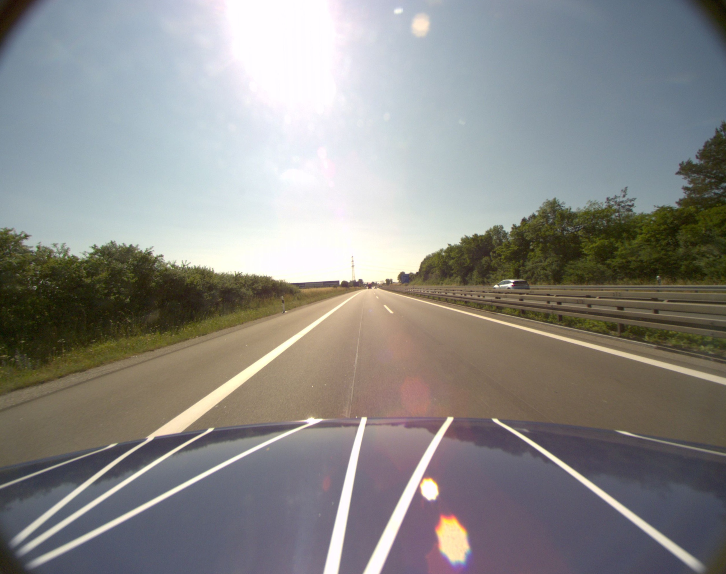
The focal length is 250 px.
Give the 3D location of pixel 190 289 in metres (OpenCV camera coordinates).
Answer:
(-8.34, -0.01, 12.21)

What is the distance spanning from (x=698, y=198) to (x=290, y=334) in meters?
34.4

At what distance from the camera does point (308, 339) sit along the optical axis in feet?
27.1

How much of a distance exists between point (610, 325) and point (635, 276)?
2526 centimetres

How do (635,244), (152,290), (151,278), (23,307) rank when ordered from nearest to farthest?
(23,307) → (152,290) → (151,278) → (635,244)

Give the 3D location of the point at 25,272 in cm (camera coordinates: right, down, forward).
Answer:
(-914, -47, 689)

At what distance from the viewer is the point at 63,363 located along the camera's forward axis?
6460 mm

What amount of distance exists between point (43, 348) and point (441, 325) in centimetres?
1203

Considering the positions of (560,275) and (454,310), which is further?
(560,275)

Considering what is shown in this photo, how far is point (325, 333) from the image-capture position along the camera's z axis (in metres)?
9.21

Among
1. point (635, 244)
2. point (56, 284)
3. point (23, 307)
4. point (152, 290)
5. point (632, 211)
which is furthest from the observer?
point (632, 211)

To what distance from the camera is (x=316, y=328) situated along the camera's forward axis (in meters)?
10.6

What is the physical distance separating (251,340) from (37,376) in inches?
174

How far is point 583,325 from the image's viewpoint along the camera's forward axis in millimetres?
8027

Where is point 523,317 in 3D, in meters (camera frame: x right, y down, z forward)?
(6.33, 1.12, 10.16)

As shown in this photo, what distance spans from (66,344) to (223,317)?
7488 mm

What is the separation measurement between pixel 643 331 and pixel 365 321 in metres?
8.66

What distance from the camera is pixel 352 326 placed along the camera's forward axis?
10.7 m

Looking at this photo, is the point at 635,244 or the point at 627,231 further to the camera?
the point at 627,231

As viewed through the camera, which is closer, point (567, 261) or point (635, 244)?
point (635, 244)

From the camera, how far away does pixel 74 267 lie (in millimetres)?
8239

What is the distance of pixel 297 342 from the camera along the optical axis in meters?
7.88

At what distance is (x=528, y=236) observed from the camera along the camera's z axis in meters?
44.0
